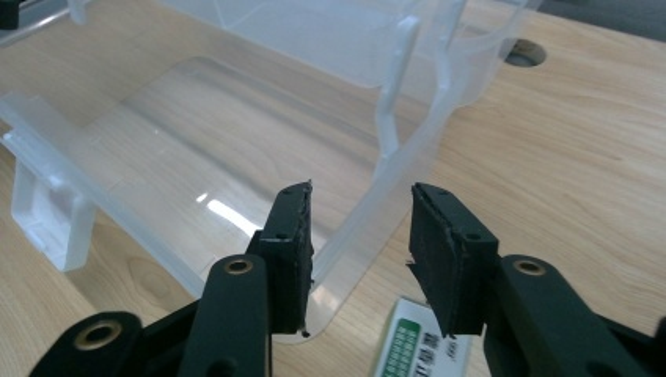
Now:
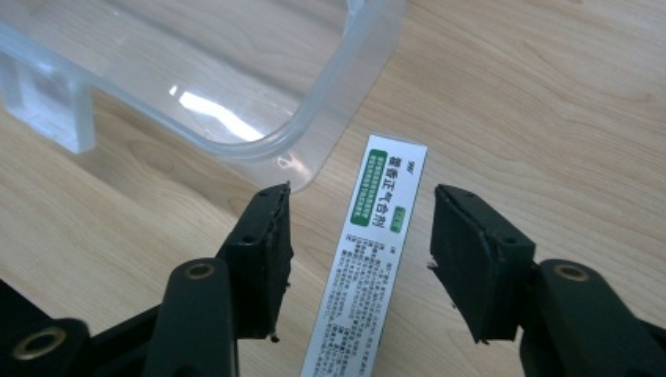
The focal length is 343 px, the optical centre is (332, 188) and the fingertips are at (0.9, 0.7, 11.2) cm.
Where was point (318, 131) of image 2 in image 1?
[340, 272]
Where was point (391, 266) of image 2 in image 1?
out of view
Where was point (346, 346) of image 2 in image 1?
out of view
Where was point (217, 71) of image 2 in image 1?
[239, 194]
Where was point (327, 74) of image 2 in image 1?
[359, 211]
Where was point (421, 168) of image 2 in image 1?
[467, 354]
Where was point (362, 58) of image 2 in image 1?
[393, 197]
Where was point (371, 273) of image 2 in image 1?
out of view
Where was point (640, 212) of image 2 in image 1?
out of view
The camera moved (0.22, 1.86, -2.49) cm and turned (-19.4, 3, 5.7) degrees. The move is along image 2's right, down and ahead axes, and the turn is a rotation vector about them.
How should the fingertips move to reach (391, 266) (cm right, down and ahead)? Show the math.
Same point in image 1: out of view, so can't triangulate
Estimated depth: about 14.3 cm
Right of the camera = (x - centre x) * depth / focal length = (391 - 332) * 14.3 / 343 = 2.5 cm
Down from the camera = (y - centre y) * depth / focal length = (266 - 188) * 14.3 / 343 = 3.3 cm
From the fingertips = (right, down, depth) - fingertips = (2.5, 3.3, 14.3) - (0.9, 0.7, 11.2) = (1.6, 2.6, 3.1) cm
Between the fingers? no
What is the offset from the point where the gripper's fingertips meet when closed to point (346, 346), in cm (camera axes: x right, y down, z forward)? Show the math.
Same point in image 1: out of view, so can't triangulate
Estimated depth: about 13.6 cm
Right of the camera = (x - centre x) * depth / focal length = (346 - 332) * 13.6 / 343 = 0.6 cm
Down from the camera = (y - centre y) * depth / focal length = (346 - 188) * 13.6 / 343 = 6.3 cm
From the fingertips = (right, down, depth) - fingertips = (0.6, 6.3, 13.6) - (0.9, 0.7, 11.2) = (-0.3, 5.6, 2.4) cm
Between the fingers? no
